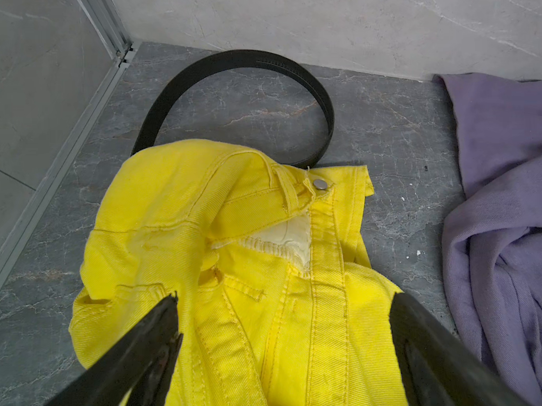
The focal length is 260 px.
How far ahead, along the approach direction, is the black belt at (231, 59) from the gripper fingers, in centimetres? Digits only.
42.1

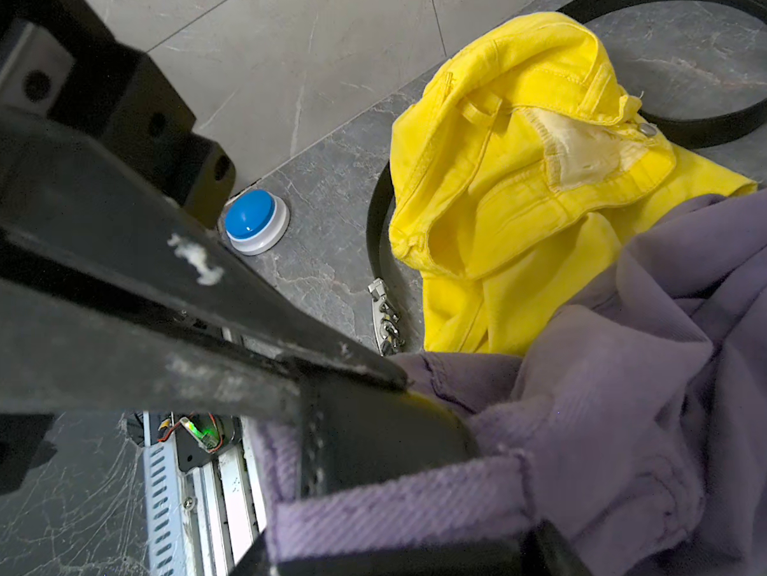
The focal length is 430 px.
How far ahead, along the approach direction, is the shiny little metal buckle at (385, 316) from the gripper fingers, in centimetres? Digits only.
31.9

